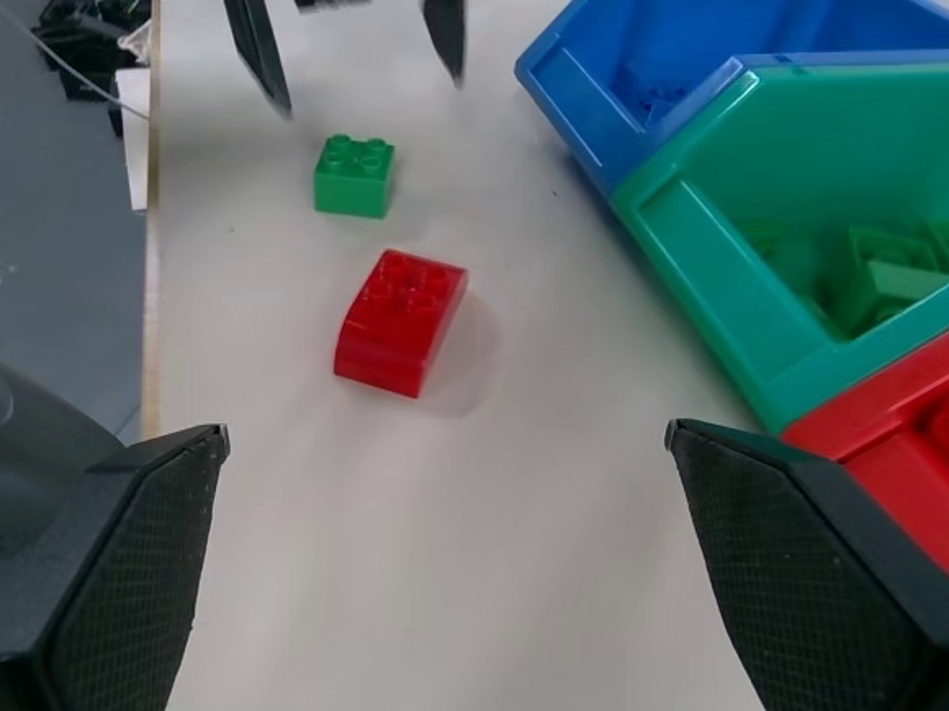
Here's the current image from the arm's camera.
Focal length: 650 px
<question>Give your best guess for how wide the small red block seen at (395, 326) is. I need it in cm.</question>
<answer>3.2 centimetres.</answer>
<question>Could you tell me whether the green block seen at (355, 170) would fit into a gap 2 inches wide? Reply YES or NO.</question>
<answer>YES.</answer>
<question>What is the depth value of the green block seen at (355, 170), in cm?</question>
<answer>27.3 centimetres.</answer>
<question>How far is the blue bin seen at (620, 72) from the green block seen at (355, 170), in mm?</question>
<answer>158 millimetres.</answer>
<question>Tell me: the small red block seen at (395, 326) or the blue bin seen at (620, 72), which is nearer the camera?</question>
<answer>The small red block.</answer>
